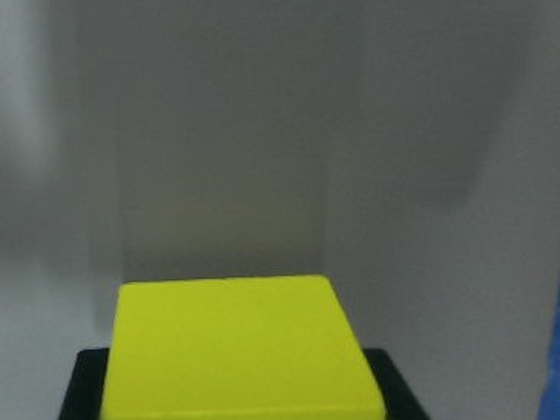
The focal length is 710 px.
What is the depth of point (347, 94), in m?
0.189
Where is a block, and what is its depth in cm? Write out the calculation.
Pixel: (241, 394)
Edge pixels: (105, 387), (376, 387)
Size in the image = 376 − 105 = 271 px
Real size ≈ 5.1 cm
Distance from the camera = focal length × real size / size in the image = 710 × 5.1 / 271 = 13.4 cm
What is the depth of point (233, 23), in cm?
18.5
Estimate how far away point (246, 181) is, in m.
0.195
